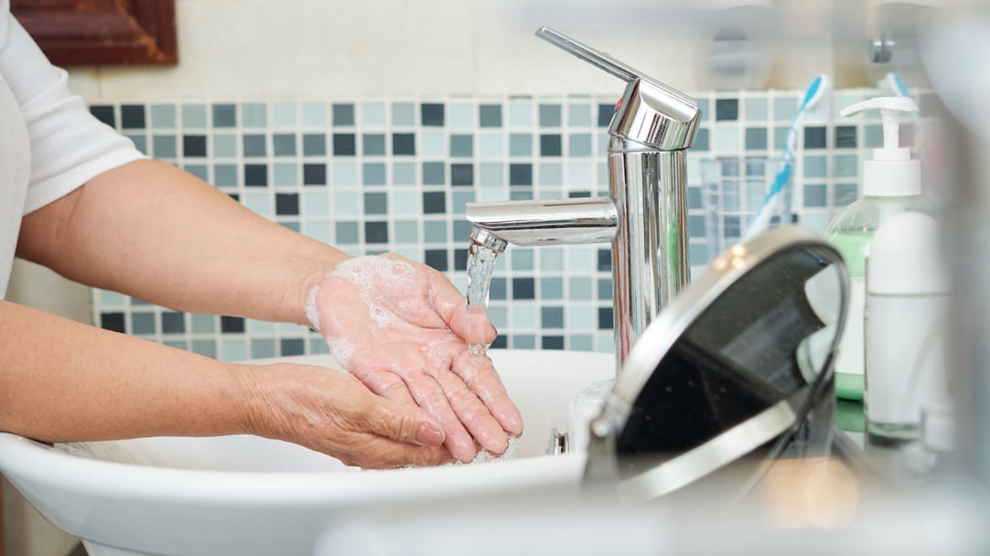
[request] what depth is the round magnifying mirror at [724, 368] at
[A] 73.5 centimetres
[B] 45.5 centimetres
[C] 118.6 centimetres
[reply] A
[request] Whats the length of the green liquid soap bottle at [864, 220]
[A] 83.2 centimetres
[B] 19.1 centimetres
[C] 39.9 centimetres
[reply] B
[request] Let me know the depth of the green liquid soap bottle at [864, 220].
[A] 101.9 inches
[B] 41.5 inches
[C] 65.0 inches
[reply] B
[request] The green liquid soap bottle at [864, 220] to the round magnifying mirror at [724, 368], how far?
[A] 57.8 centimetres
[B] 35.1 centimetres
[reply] B
